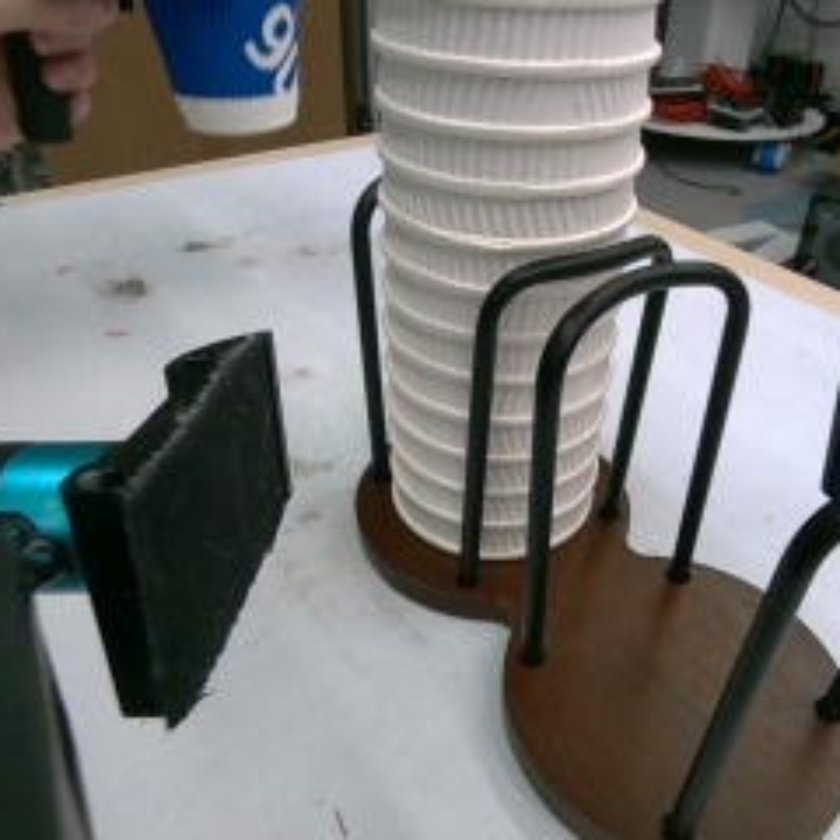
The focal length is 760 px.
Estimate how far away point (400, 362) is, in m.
0.247
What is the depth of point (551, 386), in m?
0.177
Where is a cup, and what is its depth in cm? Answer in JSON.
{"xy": [225, 40], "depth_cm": 33.5}
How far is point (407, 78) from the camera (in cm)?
19.0
